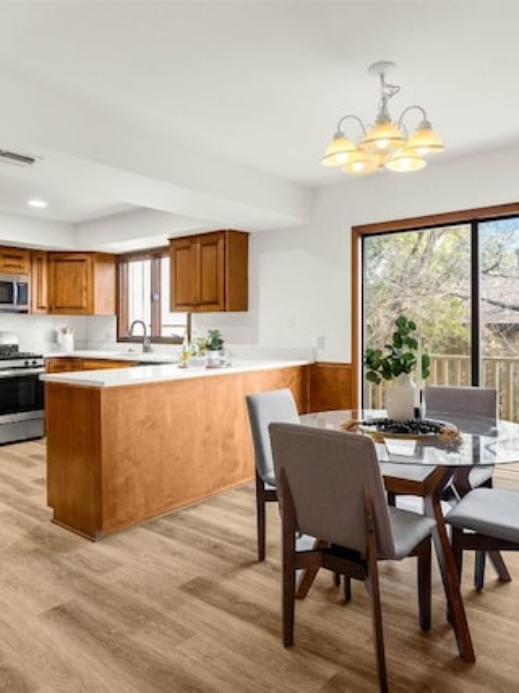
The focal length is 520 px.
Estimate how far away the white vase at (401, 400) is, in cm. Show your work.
Edge pixels: (402, 374), (401, 421)
True size ≈ 22.4 cm
Size in the image = √((402 − 401)² + (421 − 374)²) = 47 px
Depth = focal length × true size / size in the image = 520 × 22.4 / 47 = 247.8 cm
